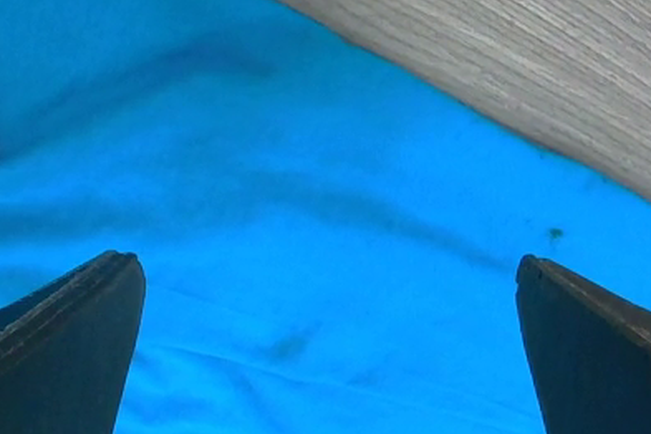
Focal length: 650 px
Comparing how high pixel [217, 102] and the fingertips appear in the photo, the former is higher.
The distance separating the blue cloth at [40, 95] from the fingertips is 4.2 inches.
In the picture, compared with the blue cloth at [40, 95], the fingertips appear lower.
